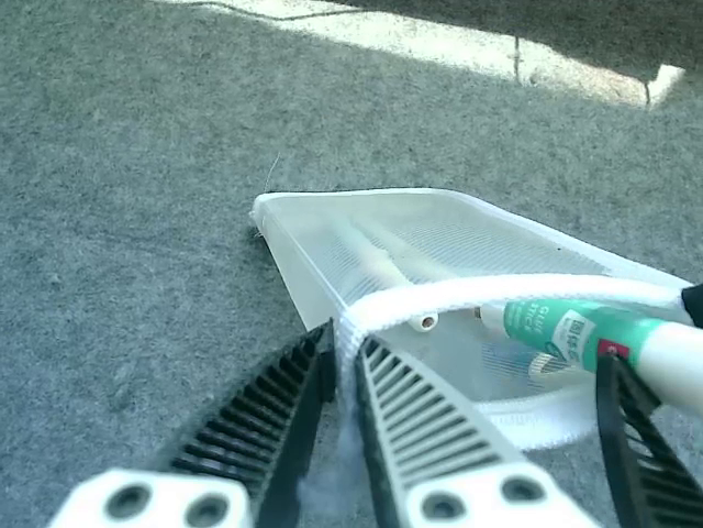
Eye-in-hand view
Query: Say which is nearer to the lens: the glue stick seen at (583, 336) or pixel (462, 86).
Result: the glue stick seen at (583, 336)
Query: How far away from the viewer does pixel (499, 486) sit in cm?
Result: approximately 7.7 centimetres
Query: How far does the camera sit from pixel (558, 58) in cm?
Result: approximately 38.2 centimetres
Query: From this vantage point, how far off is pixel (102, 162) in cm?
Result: approximately 33.6 centimetres
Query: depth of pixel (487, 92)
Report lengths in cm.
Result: approximately 37.0 centimetres
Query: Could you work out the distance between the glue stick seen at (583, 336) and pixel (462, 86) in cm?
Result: approximately 26.5 centimetres
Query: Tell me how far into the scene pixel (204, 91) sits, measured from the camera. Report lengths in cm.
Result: approximately 35.6 centimetres
